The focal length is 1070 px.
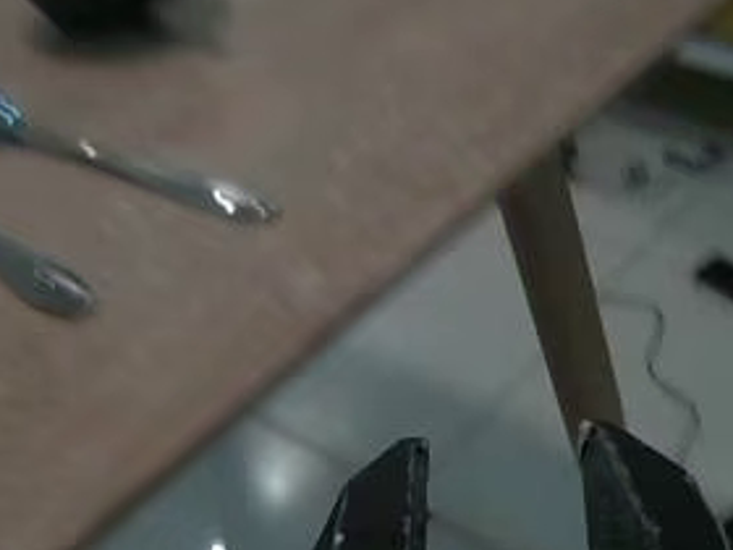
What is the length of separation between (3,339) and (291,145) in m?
0.141

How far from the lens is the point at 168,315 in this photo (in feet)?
1.166

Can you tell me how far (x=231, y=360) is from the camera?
33.5 cm

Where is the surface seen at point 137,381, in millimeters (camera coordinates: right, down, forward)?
(-70, 33, 331)

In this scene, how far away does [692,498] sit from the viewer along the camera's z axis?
0.292 feet

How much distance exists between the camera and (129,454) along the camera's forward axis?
12.07 inches

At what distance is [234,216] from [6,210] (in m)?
0.089

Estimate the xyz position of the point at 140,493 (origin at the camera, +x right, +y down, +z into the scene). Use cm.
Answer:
(-6.2, 6.1, 29.7)

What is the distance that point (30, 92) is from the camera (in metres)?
0.493

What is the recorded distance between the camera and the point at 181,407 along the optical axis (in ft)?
1.049

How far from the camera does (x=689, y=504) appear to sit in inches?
3.47

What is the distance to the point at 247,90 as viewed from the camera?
477 mm

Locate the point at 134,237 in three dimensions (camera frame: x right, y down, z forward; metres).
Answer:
(-0.083, -0.013, 0.394)

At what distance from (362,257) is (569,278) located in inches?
15.11

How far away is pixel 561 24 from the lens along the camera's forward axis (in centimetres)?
50.2

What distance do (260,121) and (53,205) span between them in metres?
0.092
